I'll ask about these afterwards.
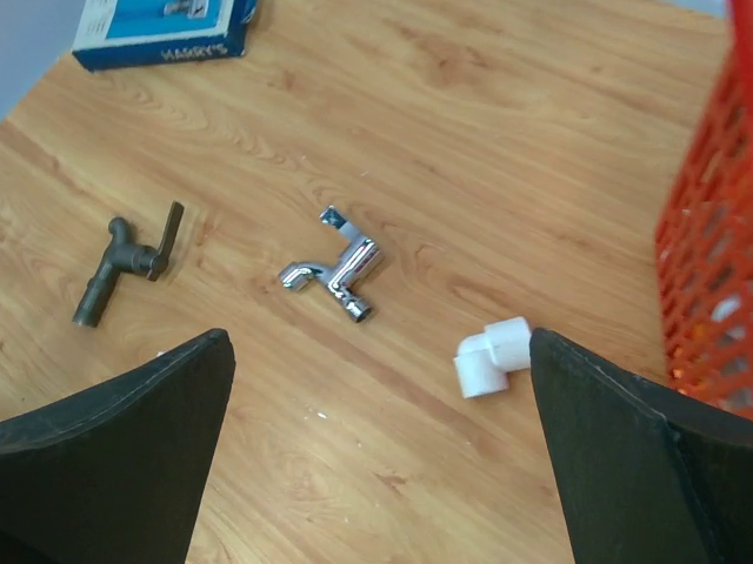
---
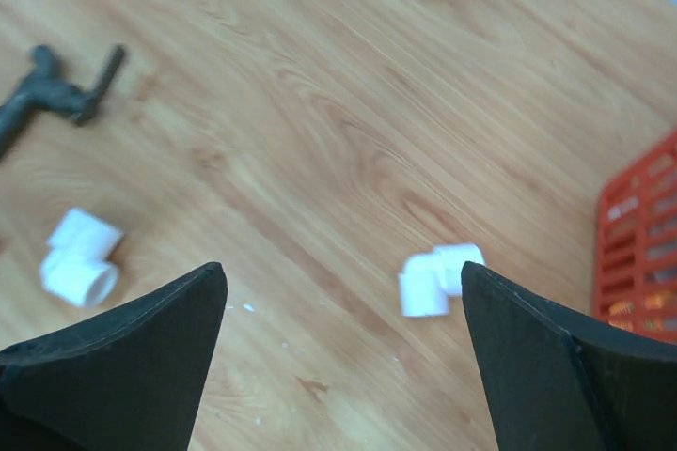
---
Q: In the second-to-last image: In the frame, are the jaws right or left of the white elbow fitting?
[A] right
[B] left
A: B
